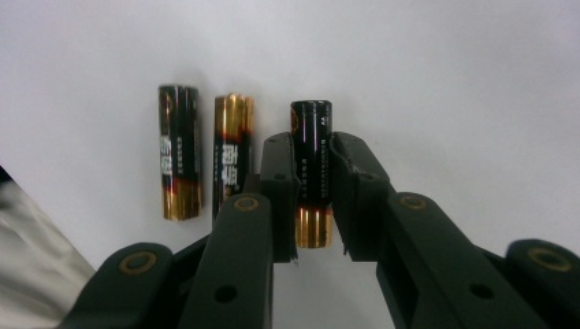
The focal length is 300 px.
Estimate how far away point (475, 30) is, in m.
0.109
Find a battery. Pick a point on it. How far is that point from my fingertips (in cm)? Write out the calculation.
Where the fingertips would meet: at (313, 181), depth: about 11.2 cm
Battery: at (178, 96), depth: about 10.9 cm
Forward = object depth - fingertip depth = 10.9 - 11.2 = -0.3 cm
Right of the fingertips: about -5.0 cm
Down from the fingertips: about -3.1 cm
Distance = sqrt(forward^2 + right^2 + down^2) = sqrt((-0.3)^2 + (-5.0)^2 + (-3.1)^2) = 5.9 cm
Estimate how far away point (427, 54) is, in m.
0.111
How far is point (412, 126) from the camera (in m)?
0.113
